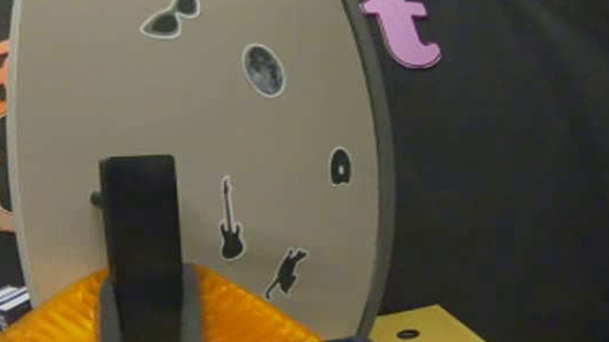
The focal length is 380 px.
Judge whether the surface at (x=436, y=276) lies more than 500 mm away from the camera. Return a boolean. True
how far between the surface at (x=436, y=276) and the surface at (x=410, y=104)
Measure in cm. 46.9 cm
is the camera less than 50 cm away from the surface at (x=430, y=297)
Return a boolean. False
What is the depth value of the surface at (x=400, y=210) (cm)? 85.8 cm
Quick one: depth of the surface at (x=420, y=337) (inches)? 31.2 in
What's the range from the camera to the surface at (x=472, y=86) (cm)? 86.4 cm
